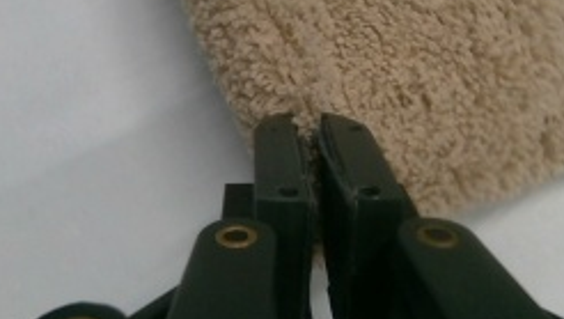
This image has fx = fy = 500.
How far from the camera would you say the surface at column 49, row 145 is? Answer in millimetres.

I'd estimate 120 mm.

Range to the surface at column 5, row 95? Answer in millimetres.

The surface at column 5, row 95 sits about 121 mm away.

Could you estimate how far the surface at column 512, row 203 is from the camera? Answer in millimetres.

Around 147 mm.

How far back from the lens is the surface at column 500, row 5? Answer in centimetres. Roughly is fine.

About 15 cm.

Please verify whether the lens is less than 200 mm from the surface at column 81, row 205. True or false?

True

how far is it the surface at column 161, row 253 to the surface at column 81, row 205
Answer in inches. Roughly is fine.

I'd say 1 in.

